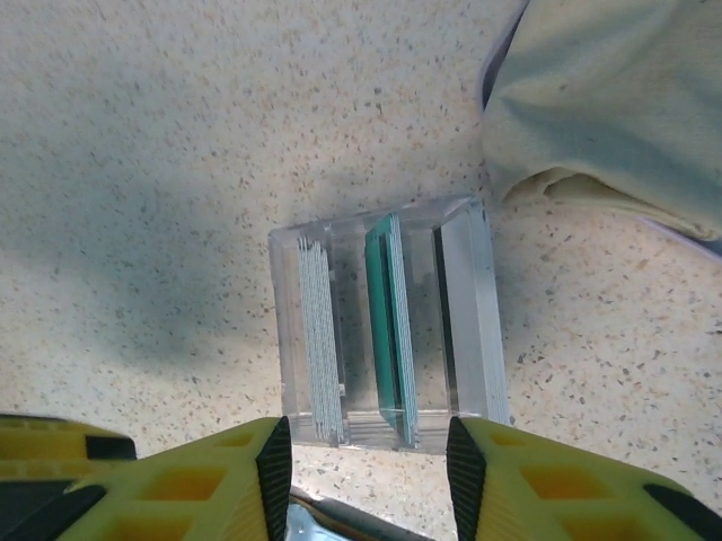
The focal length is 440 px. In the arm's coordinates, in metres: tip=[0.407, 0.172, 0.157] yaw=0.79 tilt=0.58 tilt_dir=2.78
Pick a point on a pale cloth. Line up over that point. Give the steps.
Pale cloth: at (609, 102)
Spot straight below the gripper: (441, 356)
Gap right in the picture ≈ 0.080 m
Gap up in the picture ≈ 0.116 m
Picture right, in the arm's axes = (cos(yaw), sin(yaw)) = (cos(0.79), sin(0.79)) = (0.704, 0.710)
Picture up, in the arm's axes = (-sin(yaw), cos(yaw)) = (-0.710, 0.704)
Move = gap right * picture right + gap up * picture up = 0.080 * (0.704, 0.710) + 0.116 * (-0.710, 0.704) = (-0.026, 0.138) m
Goal = tip + move = (0.407, 0.172) + (-0.026, 0.138) = (0.381, 0.310) m
Distance to move = sqrt((-0.026)^2 + 0.138^2) = 0.140 m
Lined up before the move (within 0.02 m)? 0.140 >= 0.02, so no
